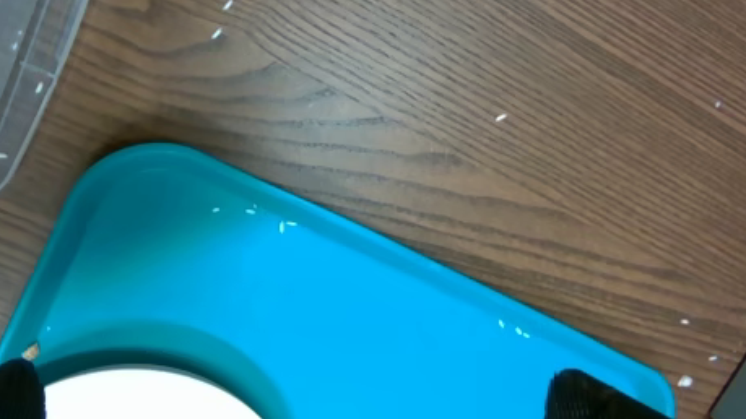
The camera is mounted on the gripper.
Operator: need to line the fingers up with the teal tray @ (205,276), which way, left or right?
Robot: left
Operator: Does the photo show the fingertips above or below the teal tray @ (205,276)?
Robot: below
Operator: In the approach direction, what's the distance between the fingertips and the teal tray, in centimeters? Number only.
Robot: 16.9
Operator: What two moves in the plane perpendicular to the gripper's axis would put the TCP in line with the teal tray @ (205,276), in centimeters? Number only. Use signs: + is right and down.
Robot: (-4.9, 9.0)
